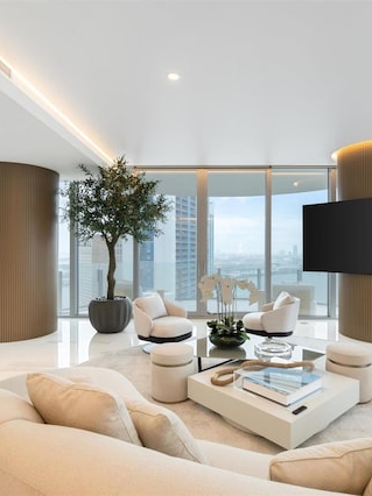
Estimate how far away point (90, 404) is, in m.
0.919
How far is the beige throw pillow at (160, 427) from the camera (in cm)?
94.7
